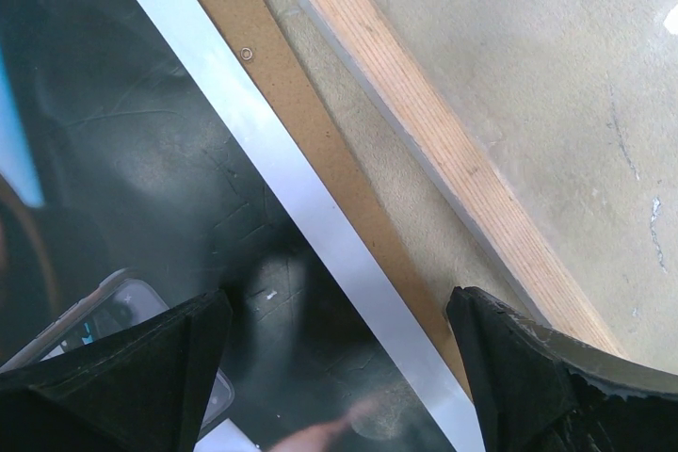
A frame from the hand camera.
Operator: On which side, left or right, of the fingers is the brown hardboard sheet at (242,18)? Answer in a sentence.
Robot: For the brown hardboard sheet at (242,18), it's left.
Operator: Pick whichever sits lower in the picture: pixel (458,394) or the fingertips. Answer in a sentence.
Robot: In the picture, pixel (458,394) appears lower than the fingertips.
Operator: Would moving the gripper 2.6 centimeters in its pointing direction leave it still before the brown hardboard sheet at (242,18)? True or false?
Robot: True
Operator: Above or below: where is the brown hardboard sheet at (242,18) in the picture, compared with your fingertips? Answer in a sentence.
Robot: In the picture, the brown hardboard sheet at (242,18) is above the fingertips.
